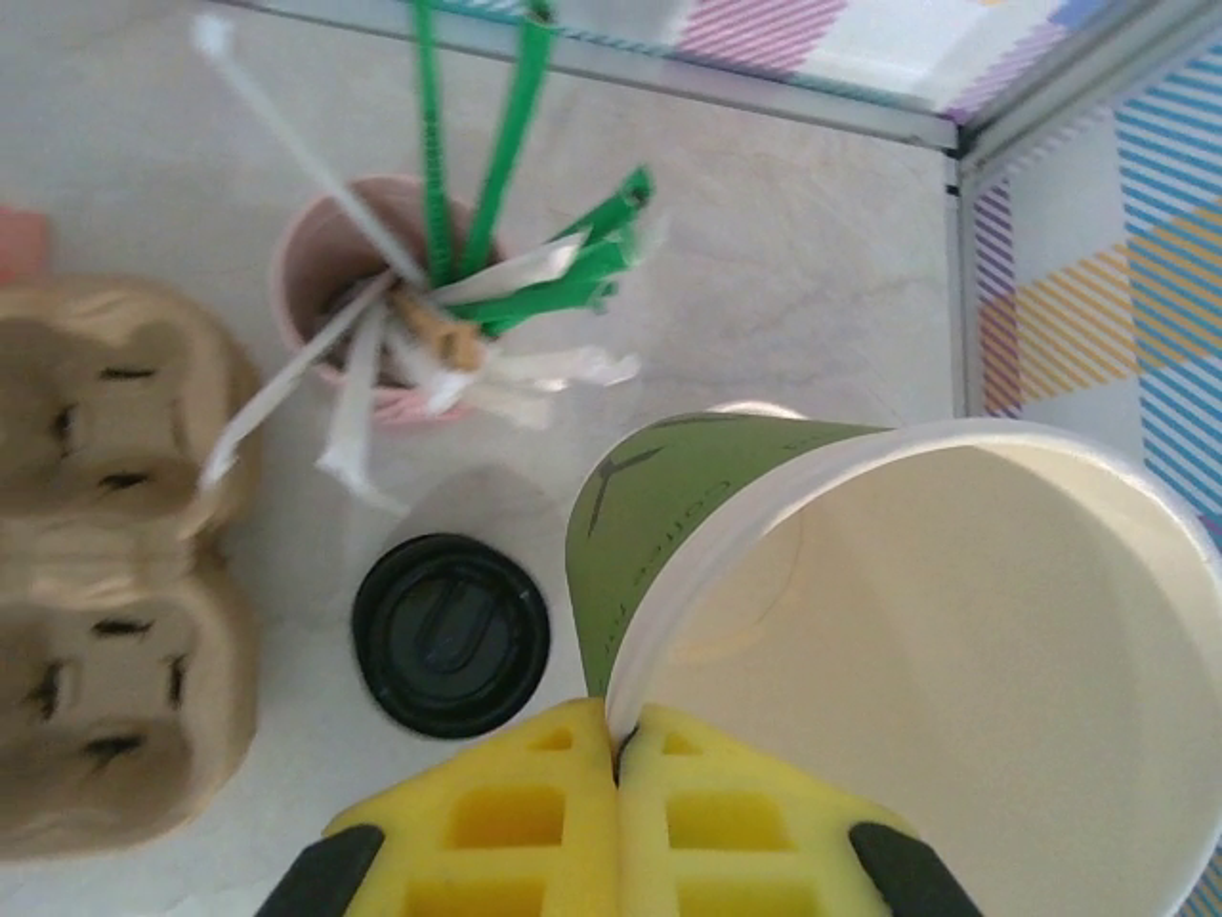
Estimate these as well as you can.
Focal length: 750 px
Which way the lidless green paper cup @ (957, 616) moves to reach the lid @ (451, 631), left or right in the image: left.
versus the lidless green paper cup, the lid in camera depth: farther
